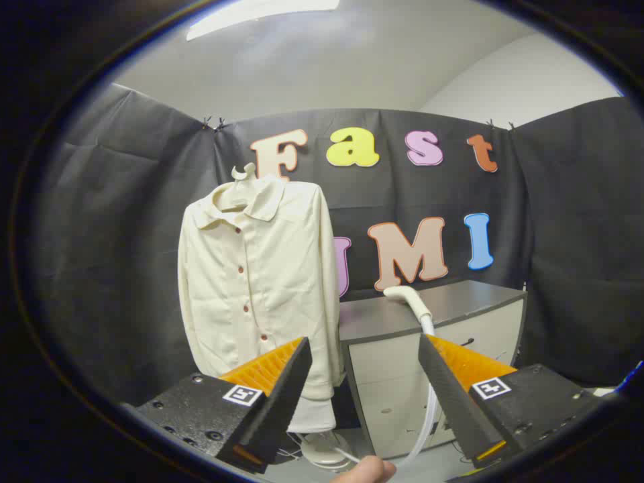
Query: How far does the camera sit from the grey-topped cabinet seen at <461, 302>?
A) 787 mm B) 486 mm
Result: B
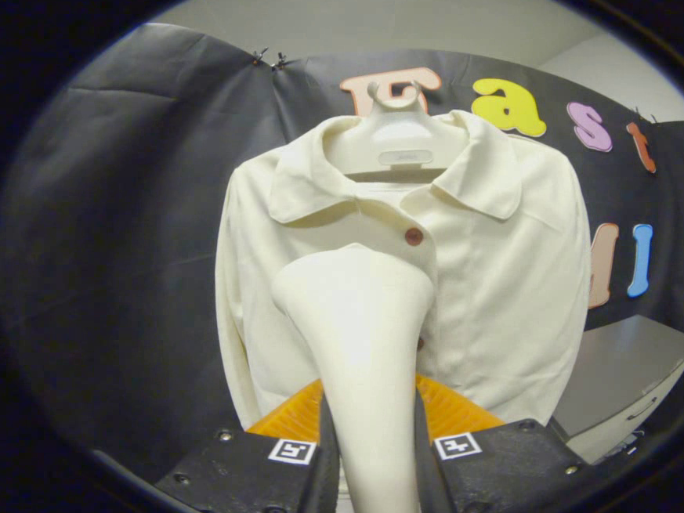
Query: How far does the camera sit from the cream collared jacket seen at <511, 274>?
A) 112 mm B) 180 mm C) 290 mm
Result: B
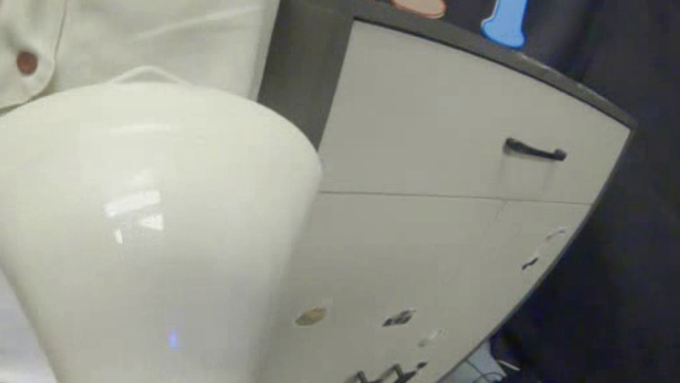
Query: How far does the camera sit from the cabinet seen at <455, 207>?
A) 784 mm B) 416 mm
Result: B
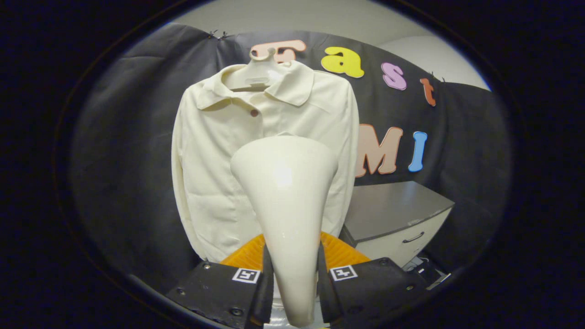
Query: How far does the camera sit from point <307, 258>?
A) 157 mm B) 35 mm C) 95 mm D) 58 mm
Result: C
